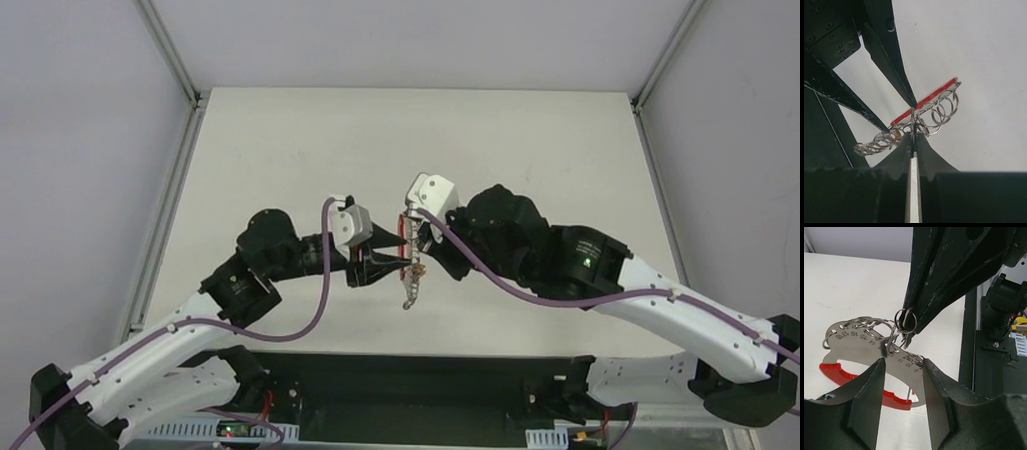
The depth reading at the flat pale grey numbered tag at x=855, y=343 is 0.15m.
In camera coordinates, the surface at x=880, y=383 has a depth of 0.12m.
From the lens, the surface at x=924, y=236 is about 0.10m away.
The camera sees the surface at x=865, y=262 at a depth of 0.70m.
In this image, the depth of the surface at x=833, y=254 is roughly 0.80m.
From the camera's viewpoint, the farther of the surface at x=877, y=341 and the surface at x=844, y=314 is the surface at x=844, y=314.
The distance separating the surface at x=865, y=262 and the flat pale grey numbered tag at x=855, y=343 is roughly 0.64m.
